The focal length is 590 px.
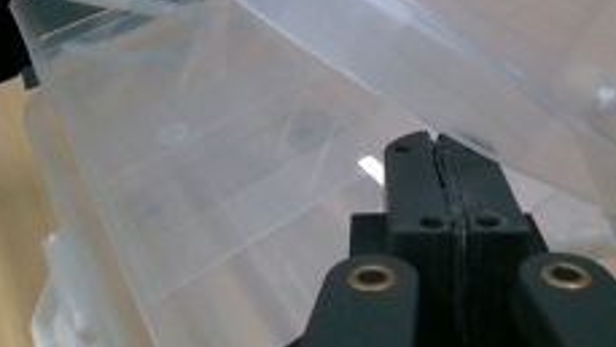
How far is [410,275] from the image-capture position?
7.1 centimetres

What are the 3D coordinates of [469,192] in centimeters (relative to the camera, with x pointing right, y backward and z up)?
(2.5, -8.7, -0.3)

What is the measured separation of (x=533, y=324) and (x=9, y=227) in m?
0.45

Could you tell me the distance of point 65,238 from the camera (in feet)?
0.92

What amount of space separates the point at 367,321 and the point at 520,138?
0.06 meters

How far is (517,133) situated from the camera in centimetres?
10.2

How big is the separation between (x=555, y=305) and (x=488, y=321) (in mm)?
17

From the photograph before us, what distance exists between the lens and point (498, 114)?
3.93 inches

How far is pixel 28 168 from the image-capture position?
1.629 feet

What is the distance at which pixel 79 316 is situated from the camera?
24.9cm

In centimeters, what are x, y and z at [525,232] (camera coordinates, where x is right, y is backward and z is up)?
(2.9, -7.7, -0.8)

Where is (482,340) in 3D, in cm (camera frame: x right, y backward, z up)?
(2.4, -7.9, -2.3)

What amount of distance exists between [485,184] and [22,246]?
1.355ft

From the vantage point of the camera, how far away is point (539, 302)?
6.4 cm

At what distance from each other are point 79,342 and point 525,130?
0.678 ft

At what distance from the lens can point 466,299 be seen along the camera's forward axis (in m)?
0.08

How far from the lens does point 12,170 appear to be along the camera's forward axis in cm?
49.9
